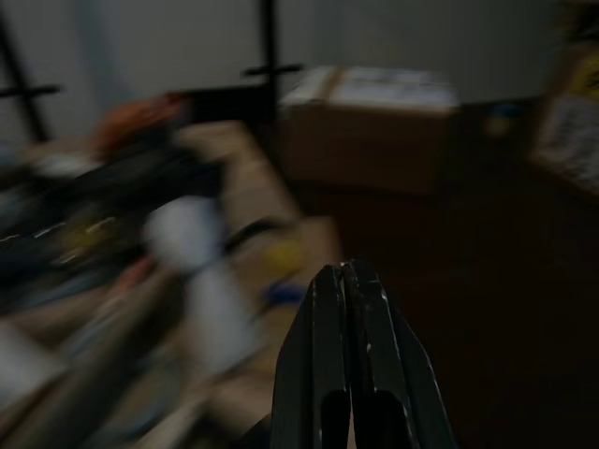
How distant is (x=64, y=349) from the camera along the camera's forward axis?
9.77 inches

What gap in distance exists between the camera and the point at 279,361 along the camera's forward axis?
0.241ft

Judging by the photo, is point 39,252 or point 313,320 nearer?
point 313,320

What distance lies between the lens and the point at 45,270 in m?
0.296

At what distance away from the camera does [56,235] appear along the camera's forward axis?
31.4 centimetres

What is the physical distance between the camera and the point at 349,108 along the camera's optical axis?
0.459m

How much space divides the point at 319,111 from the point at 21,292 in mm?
349

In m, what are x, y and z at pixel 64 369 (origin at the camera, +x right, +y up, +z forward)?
(-0.144, -0.088, 0.229)

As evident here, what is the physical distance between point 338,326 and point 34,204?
0.341 meters

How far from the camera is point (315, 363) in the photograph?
7.0 centimetres

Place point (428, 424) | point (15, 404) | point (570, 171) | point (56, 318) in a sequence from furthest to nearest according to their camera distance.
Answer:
point (570, 171), point (56, 318), point (15, 404), point (428, 424)

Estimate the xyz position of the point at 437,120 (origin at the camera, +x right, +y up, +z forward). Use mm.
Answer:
(159, 123, 451)

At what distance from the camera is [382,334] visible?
0.247ft

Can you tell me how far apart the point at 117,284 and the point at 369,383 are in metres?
0.264

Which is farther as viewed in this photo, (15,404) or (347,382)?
(15,404)

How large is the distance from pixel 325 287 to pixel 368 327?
0.66 inches

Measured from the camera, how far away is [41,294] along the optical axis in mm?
285

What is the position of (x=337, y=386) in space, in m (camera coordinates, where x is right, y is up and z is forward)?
(0.006, -0.028, 0.066)

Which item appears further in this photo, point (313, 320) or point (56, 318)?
point (56, 318)

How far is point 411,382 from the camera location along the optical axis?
0.227 feet

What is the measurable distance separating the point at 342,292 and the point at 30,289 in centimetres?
29.2

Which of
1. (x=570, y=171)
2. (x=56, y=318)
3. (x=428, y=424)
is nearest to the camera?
(x=428, y=424)
